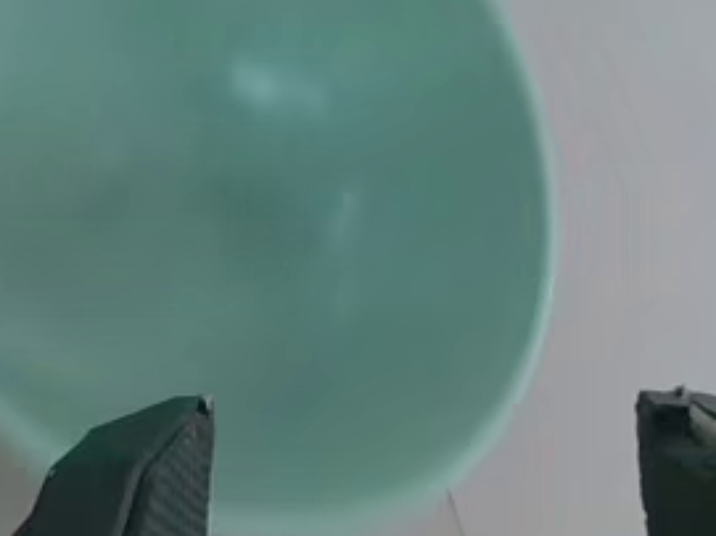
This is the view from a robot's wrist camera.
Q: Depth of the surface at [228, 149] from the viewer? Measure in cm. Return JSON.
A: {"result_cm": 23.1}
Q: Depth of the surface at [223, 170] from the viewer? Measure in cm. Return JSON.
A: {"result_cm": 23.0}
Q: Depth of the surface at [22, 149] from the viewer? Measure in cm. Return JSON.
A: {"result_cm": 20.6}
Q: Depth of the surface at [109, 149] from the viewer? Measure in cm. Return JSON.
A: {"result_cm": 21.8}
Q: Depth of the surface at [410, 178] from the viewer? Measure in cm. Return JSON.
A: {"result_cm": 23.6}
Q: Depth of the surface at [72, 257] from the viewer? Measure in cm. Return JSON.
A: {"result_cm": 20.7}
